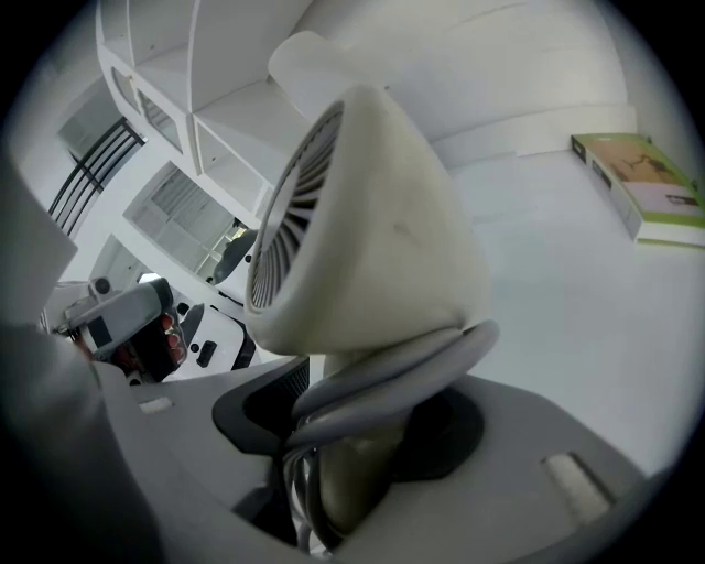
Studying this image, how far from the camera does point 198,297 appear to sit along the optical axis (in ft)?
4.274

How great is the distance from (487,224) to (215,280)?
4.515 ft

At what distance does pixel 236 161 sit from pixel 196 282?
1.469m

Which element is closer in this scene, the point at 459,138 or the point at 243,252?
the point at 459,138

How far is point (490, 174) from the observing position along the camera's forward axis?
0.218 m

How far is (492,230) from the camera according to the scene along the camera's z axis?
0.176 meters

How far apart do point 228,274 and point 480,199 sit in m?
1.238

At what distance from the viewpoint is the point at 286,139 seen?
12.79 inches

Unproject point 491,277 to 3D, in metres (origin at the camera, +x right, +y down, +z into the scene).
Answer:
(0.156, -0.001, 0.151)

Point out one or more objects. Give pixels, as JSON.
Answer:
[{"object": "grey cord", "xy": [408, 370]}]

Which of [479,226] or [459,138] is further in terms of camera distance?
[459,138]

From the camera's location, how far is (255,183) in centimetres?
51.4

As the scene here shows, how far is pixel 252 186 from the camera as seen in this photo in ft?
1.677

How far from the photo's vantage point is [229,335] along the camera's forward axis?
850mm

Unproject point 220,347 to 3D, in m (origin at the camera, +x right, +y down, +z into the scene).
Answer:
(-0.766, 0.412, 0.794)

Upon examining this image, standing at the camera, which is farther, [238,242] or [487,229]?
[238,242]

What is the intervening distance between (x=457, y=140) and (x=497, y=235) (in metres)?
0.249

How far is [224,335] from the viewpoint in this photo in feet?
2.713
